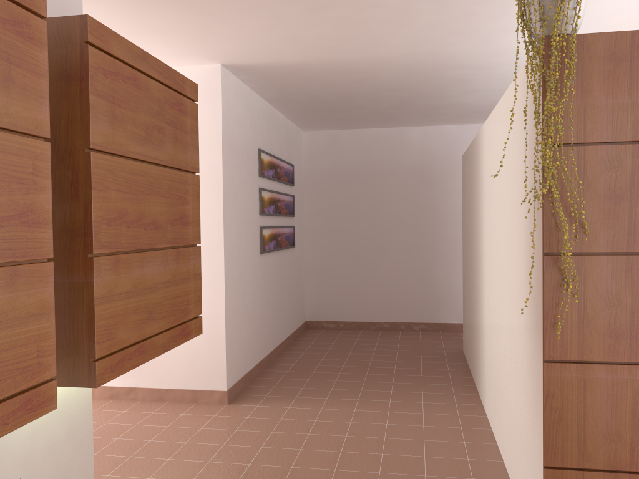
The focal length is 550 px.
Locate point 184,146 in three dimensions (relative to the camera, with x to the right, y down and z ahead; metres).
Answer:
(-0.61, -0.42, 2.48)

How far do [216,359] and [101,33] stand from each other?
275 cm

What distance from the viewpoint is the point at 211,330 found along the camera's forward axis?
410 cm

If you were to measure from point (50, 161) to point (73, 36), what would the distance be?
0.47 metres

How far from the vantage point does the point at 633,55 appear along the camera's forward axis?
1.98 meters

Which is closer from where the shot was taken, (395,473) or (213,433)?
(395,473)

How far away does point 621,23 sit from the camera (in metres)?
3.30

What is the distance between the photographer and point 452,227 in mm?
6700

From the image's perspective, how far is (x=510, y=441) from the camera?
2815 mm

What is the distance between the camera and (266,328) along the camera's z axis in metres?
5.20

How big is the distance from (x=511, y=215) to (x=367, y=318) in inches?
170

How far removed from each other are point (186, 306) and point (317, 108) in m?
3.55

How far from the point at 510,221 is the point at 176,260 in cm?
162

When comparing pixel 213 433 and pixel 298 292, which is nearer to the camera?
pixel 213 433

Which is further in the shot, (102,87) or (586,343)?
(586,343)

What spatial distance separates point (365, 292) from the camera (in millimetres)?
6902

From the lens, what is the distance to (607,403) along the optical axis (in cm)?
203

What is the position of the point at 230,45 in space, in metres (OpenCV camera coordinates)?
(-0.58, -1.27, 3.61)

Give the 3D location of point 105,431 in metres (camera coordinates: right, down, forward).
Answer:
(-1.38, 1.24, 3.58)

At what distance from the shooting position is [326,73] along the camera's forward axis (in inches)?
170

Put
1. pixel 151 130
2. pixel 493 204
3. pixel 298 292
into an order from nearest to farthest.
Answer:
pixel 151 130
pixel 493 204
pixel 298 292

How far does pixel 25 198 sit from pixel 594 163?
73.6 inches

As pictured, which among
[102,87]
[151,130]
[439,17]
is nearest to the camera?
[102,87]
